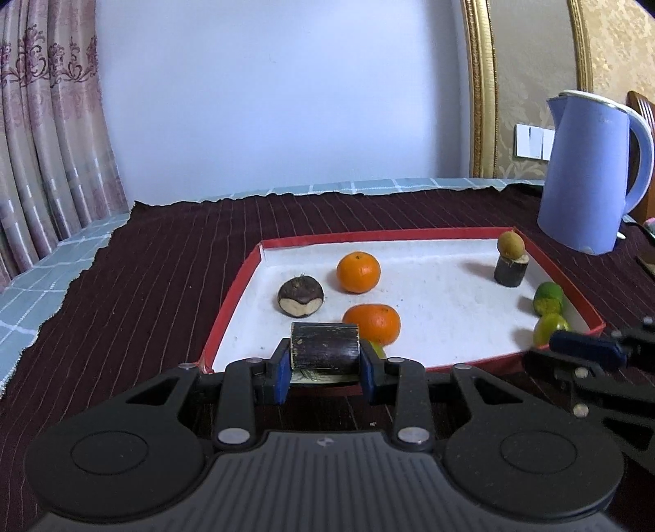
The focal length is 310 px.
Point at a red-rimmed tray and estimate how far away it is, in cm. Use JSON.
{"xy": [229, 303], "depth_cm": 25.7}
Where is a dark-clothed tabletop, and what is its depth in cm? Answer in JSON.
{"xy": [164, 254], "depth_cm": 42.2}
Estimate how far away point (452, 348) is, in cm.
22.4
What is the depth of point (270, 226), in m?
0.466
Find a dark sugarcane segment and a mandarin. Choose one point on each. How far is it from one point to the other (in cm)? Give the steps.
Dark sugarcane segment: pixel (326, 346), depth ≈ 13.1 cm
Mandarin: pixel (373, 327), depth ≈ 21.1 cm
Difference across the image ≈ 3.4 cm
Depth difference = 21.1 - 13.1 = 8.0 cm
Total distance = √(difference across the image² + depth difference²) = √(3.4² + 8.0²) = 8.7 cm
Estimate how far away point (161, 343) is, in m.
0.258
